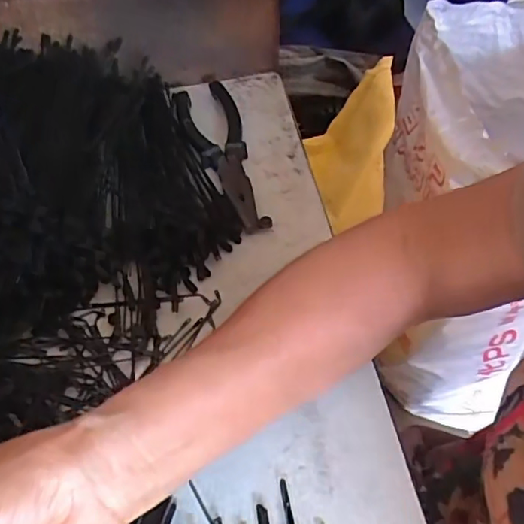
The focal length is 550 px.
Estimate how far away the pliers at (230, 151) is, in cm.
47.1
